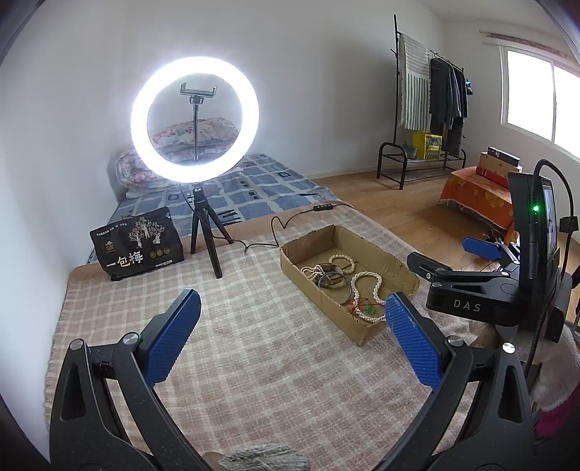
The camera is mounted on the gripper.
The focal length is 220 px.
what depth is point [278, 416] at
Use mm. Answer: 227 mm
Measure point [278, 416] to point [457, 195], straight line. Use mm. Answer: 1790 mm
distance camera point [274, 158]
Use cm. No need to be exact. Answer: 178 cm
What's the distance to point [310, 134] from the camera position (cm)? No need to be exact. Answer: 181 cm
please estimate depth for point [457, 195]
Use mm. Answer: 1351 mm
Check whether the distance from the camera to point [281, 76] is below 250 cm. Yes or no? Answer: Yes
